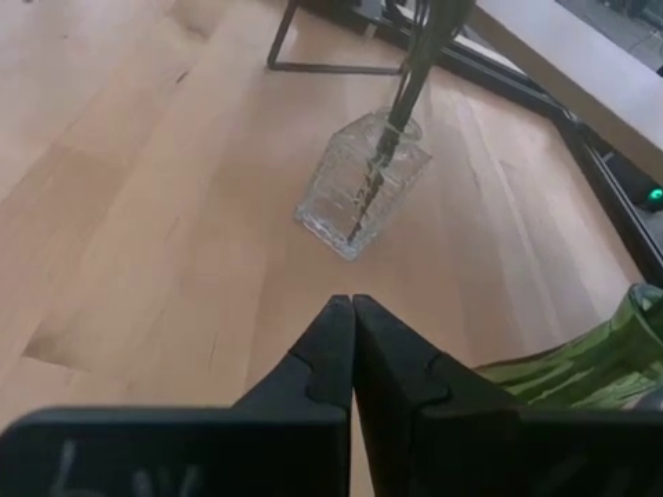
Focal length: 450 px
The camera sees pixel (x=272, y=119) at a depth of 36.2 cm.
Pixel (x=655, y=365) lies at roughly 15.5 cm from the camera.
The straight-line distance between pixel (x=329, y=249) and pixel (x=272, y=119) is 13.3 cm.
